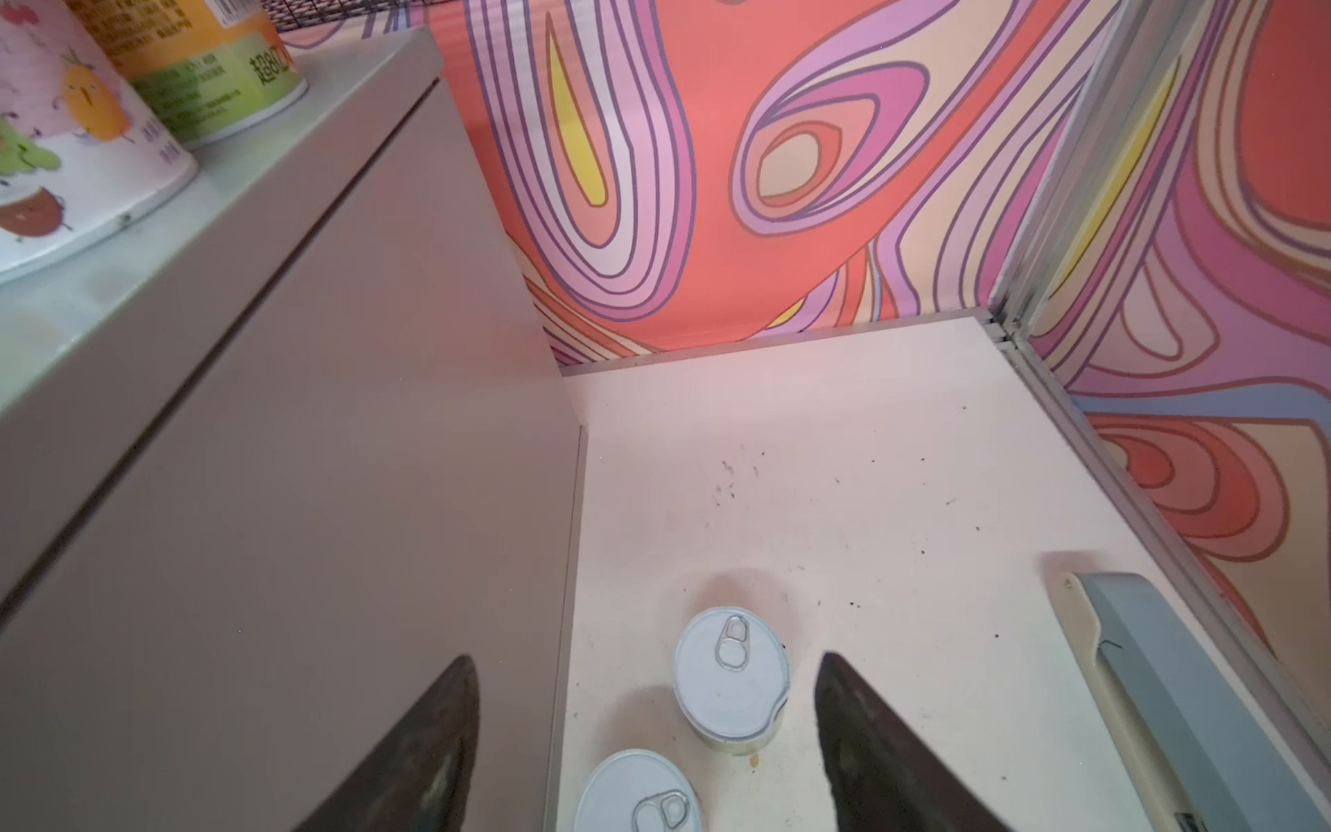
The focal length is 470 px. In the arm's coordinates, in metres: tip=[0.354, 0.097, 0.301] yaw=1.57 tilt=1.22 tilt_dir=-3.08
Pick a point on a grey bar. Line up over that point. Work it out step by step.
Grey bar: pixel (1167, 685)
Spot straight below the gripper: (715, 813)
Offset right in the image ≈ 0.261 m
Offset up in the image ≈ 0.043 m
Image right, in the arm's axes = (cos(yaw), sin(yaw)) = (cos(1.57), sin(1.57)) = (0.001, 1.000)
Image up, in the arm's axes = (-sin(yaw), cos(yaw)) = (-1.000, 0.001)
Move = offset right · image right + offset up · image up = 0.261 · (0.001, 1.000) + 0.043 · (-1.000, 0.001) = (-0.043, 0.261) m
New position = tip + move = (0.354, 0.097) + (-0.043, 0.261) = (0.311, 0.358) m
Length of the move = √((-0.043)² + 0.261²) = 0.265 m
Lined up before the move (within 0.02 m)? 0.265 ≥ 0.02, so no
